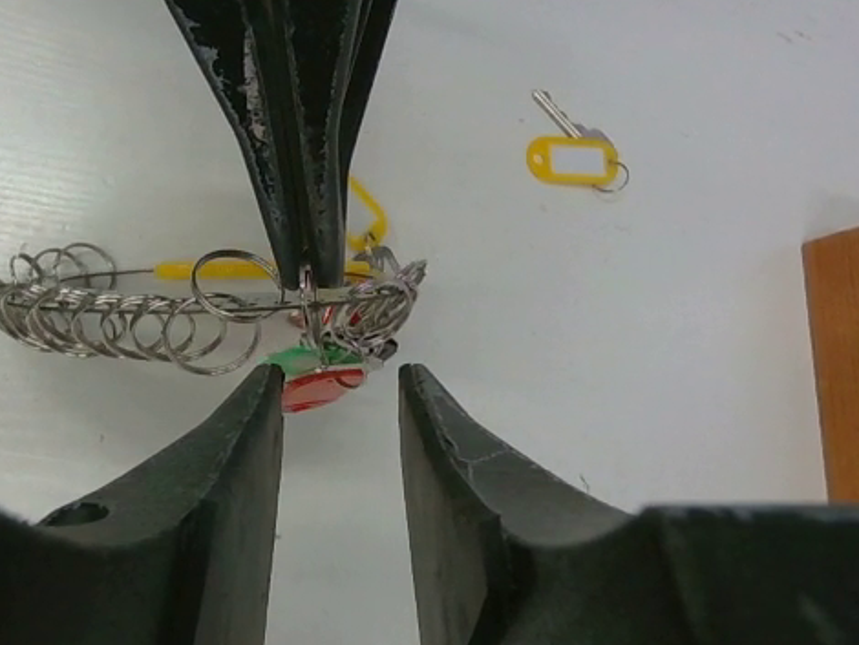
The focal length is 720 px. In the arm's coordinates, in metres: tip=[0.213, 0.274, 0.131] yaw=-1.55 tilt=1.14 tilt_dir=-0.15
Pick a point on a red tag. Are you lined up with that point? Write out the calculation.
Red tag: pixel (311, 390)
Spot straight below the gripper: (224, 411)
Gap right in the picture ≈ 0.008 m
Gap up in the picture ≈ 0.001 m
Picture right, in the arm's axes = (cos(yaw), sin(yaw)) = (cos(-1.55), sin(-1.55)) = (0.021, -1.000)
Picture up, in the arm's axes = (-sin(yaw), cos(yaw)) = (1.000, 0.021)
Move = gap right · picture right + gap up · picture up = 0.008 · (0.021, -1.000) + 0.001 · (1.000, 0.021) = (0.001, -0.008) m
Goal = tip + move = (0.213, 0.274) + (0.001, -0.008) = (0.214, 0.266) m
Length of the move = √(0.001² + (-0.008)²) = 0.008 m
Lined up (within 0.02 m)? 0.008 < 0.02, so yes
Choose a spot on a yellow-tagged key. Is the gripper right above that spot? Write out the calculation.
Yellow-tagged key: pixel (556, 158)
Spot straight below the gripper: (224, 411)
Gap right in the picture ≈ 0.151 m
Gap up in the picture ≈ 0.120 m
Picture right, in the arm's axes = (cos(yaw), sin(yaw)) = (cos(-1.55), sin(-1.55)) = (0.021, -1.000)
Picture up, in the arm's axes = (-sin(yaw), cos(yaw)) = (1.000, 0.021)
Move = gap right · picture right + gap up · picture up = 0.151 · (0.021, -1.000) + 0.120 · (1.000, 0.021) = (0.123, -0.148) m
Goal = tip + move = (0.213, 0.274) + (0.123, -0.148) = (0.336, 0.126) m
Length of the move = √(0.123² + (-0.148)²) = 0.192 m
Lined up (within 0.02 m)? 0.192 ≥ 0.02, so no
